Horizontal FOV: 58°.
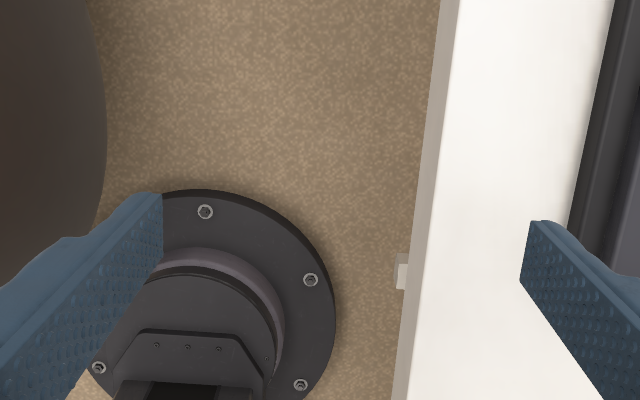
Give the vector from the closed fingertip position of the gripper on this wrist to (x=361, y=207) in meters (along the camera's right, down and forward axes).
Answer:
(0.064, 0.000, 0.809)

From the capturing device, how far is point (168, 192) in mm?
1008

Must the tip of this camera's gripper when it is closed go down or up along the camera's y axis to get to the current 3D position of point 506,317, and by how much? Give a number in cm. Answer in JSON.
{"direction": "down", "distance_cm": 4.2}

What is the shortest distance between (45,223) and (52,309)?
1.647 feet

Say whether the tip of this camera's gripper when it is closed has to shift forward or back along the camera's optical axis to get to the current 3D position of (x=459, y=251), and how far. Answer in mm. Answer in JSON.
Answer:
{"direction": "forward", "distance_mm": 56}

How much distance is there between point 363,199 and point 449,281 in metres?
0.745

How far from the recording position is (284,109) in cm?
96.6

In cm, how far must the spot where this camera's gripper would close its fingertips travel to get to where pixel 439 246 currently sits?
7.2

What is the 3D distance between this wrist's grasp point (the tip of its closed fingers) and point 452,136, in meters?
0.074

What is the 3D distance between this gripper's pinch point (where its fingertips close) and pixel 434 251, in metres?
0.071

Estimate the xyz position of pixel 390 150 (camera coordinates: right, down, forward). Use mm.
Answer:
(119, -84, 985)

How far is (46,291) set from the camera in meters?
0.129

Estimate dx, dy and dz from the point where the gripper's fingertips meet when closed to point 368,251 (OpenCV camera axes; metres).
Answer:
(0.078, 0.079, 0.835)

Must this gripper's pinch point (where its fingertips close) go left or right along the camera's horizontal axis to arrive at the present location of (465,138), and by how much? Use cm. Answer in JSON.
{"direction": "right", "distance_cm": 5.3}

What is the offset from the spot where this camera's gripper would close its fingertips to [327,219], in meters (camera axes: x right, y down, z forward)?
(0.005, 0.021, 0.817)

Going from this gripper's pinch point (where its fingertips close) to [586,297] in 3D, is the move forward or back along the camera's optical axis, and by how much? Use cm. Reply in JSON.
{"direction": "back", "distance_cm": 5.0}

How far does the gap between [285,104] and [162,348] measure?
44.3 cm

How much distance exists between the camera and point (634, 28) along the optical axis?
8.64 inches

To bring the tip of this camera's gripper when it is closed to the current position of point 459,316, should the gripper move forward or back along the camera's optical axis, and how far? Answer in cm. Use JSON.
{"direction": "forward", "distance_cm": 6.6}

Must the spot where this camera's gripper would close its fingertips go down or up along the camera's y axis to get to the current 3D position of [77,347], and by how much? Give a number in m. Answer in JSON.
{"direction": "down", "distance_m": 0.021}
